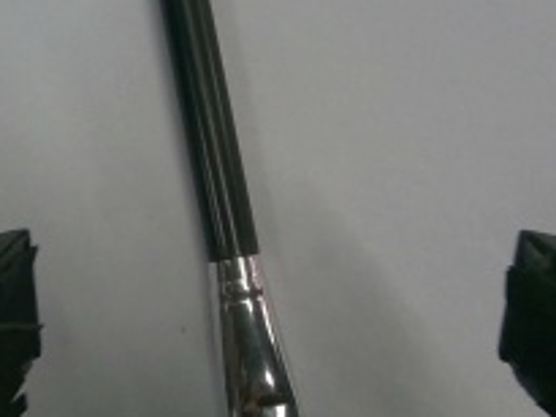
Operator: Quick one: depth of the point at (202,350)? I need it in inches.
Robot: 5.4 in, roughly.
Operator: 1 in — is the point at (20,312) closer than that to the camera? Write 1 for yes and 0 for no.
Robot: 0
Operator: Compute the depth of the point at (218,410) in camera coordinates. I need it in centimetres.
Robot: Estimated at 13.5 cm.
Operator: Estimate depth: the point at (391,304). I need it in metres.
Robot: Estimated at 0.142 m.
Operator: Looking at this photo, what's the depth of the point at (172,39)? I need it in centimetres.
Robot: That's 13.8 cm.
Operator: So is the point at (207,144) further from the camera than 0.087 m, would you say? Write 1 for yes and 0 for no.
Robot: 1
